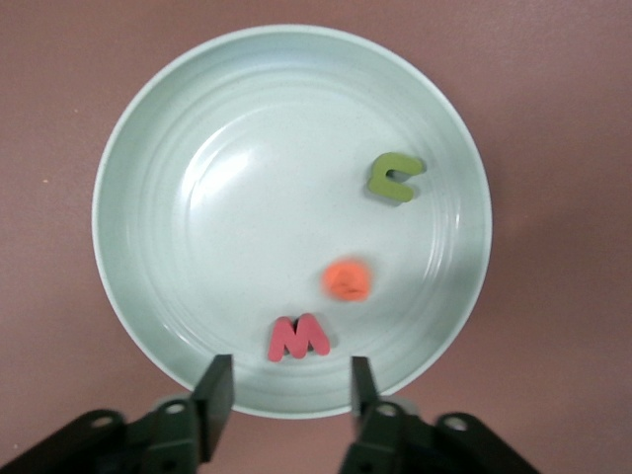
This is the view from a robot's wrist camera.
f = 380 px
Tell me whether the hand should shift up or down, as the wrist camera sees it, to point at the green plate at (159, 179).
Options: down | up
up
Distance the end effector must still advance to come level with the green plate at (159, 179), in inches? A rough figure will do.
2 in
In the left-right direction, how far is the green plate at (159, 179) from the fingers?
Options: 3 in right | 3 in left
3 in left
